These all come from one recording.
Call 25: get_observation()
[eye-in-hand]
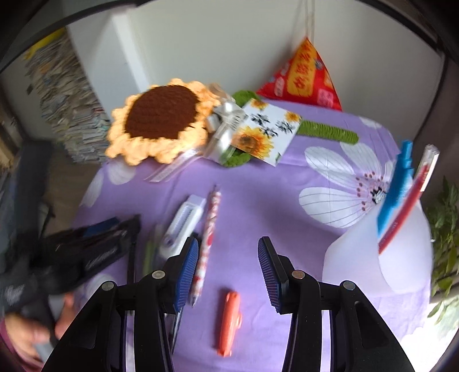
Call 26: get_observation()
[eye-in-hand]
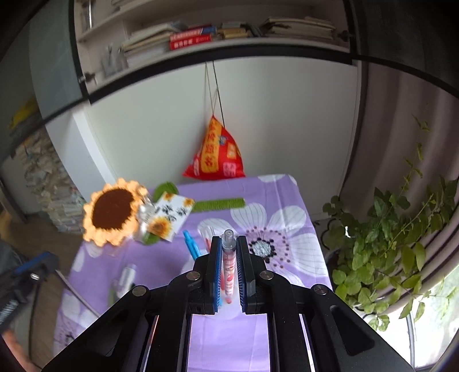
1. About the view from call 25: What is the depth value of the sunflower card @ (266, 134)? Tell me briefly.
0.222 metres.
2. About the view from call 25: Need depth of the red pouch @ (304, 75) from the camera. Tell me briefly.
0.299 metres from the camera.
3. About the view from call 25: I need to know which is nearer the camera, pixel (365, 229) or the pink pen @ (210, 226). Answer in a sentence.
Pixel (365, 229) is in front.
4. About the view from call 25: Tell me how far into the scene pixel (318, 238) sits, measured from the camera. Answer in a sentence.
I'd estimate 0.170 metres.
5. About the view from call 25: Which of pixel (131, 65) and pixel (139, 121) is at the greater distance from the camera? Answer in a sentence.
Pixel (131, 65), it's more distant.
